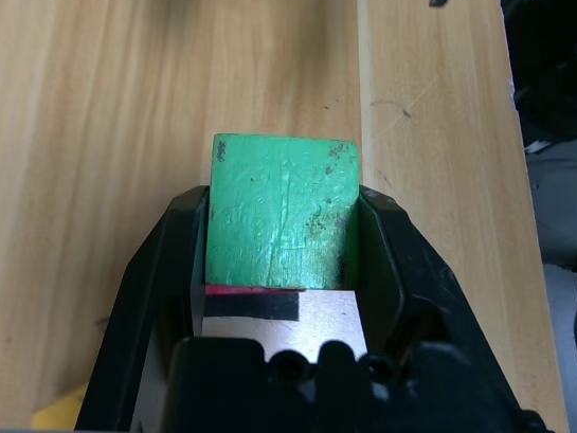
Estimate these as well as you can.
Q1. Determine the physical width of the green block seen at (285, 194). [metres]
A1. Roughly 0.039 metres.

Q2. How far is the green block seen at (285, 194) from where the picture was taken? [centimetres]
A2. I'd estimate 11.0 centimetres.

